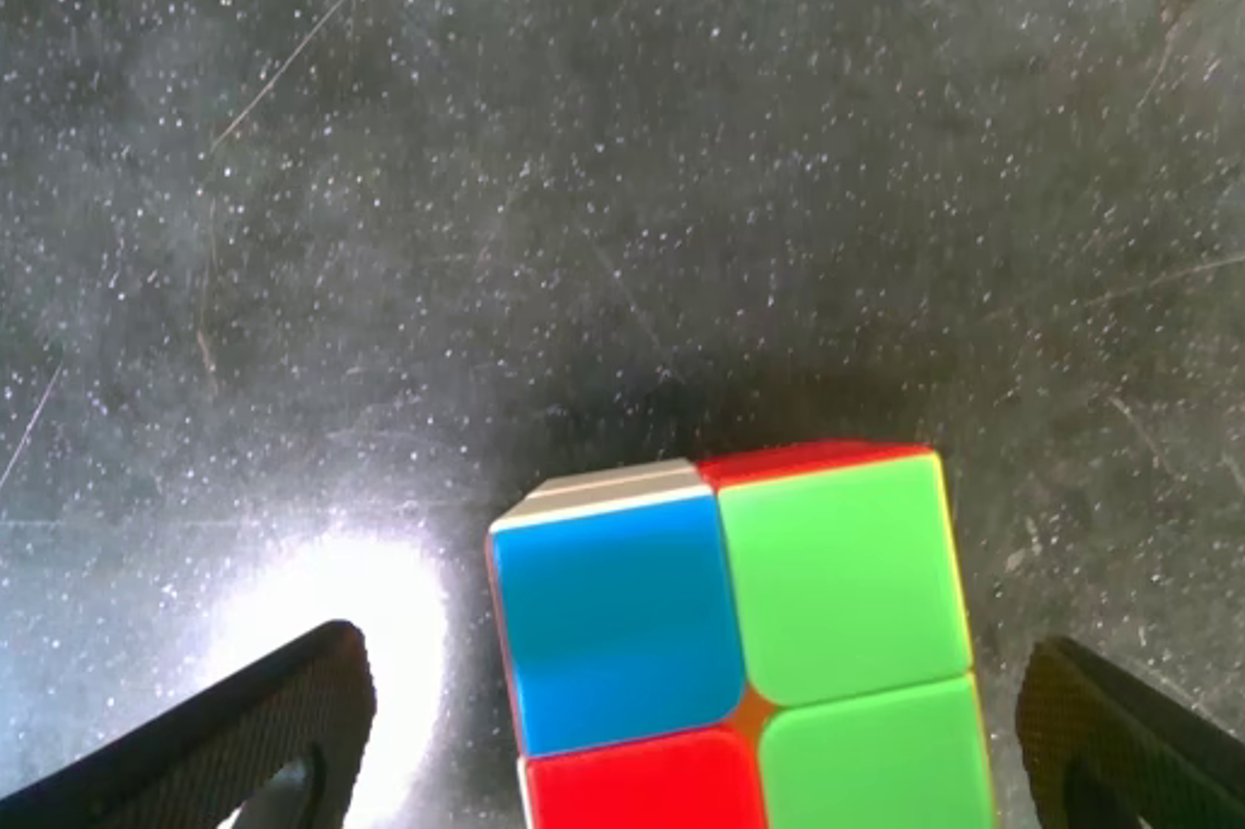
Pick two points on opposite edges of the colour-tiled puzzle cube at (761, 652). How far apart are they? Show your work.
Real span ≈ 4.9 cm
Opposite edges: (512, 684), (965, 627)
Span in pixels = √((965 − 512)² + (684 − 627)²) = 457 px
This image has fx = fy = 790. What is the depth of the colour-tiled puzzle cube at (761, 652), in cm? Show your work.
Depth = focal length × real span ÷ span in pixels = 790 × 4.9 ÷ 457 = 8.5 cm
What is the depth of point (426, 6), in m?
0.139
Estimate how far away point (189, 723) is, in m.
0.072
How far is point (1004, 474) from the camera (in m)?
0.140
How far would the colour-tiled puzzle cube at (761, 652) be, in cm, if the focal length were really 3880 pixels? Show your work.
Depth = focal length × real span ÷ span in pixels = 3880 × 4.9 ÷ 457 = 41.6 cm
